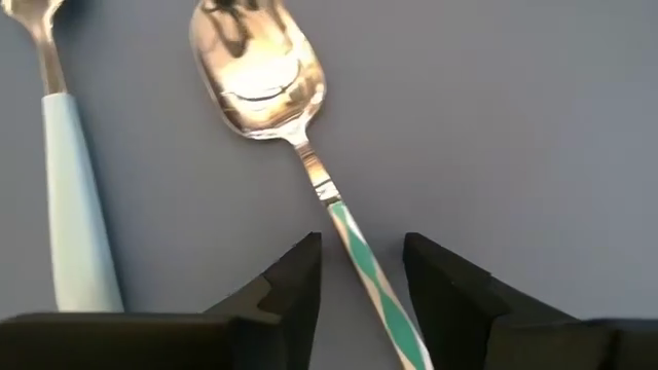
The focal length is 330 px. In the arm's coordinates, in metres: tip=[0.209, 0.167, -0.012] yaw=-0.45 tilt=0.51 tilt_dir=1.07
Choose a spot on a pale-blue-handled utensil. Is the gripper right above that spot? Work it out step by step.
Pale-blue-handled utensil: at (72, 207)
Spot straight below the gripper: (362, 246)
Error right in the picture ~ -0.087 m
Error up in the picture ~ 0.011 m
Picture right, in the arm's axes = (cos(yaw), sin(yaw)) = (cos(-0.45), sin(-0.45)) = (0.900, -0.435)
Picture up, in the arm's axes = (-sin(yaw), cos(yaw)) = (0.435, 0.900)
Move = error right * picture right + error up * picture up = -0.087 * (0.900, -0.435) + 0.011 * (0.435, 0.900) = (-0.074, 0.048) m
New position = tip + move = (0.209, 0.167) + (-0.074, 0.048) = (0.135, 0.215) m
Distance to move = sqrt((-0.074)**2 + 0.048**2) = 0.088 m
Lined up (within 0.02 m)? 0.088 >= 0.02, so no
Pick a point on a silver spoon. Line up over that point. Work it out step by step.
Silver spoon: at (262, 72)
Spot straight below the gripper: (362, 246)
Error right in the picture ~ -0.032 m
Error up in the picture ~ 0.051 m
Picture right, in the arm's axes = (cos(yaw), sin(yaw)) = (cos(-0.45), sin(-0.45)) = (0.900, -0.435)
Picture up, in the arm's axes = (-sin(yaw), cos(yaw)) = (0.435, 0.900)
Move = error right * picture right + error up * picture up = -0.032 * (0.900, -0.435) + 0.051 * (0.435, 0.900) = (-0.007, 0.060) m
New position = tip + move = (0.209, 0.167) + (-0.007, 0.060) = (0.202, 0.227) m
Distance to move = sqrt((-0.007)**2 + 0.060**2) = 0.060 m
Lined up before the move (within 0.02 m)? 0.060 >= 0.02, so no
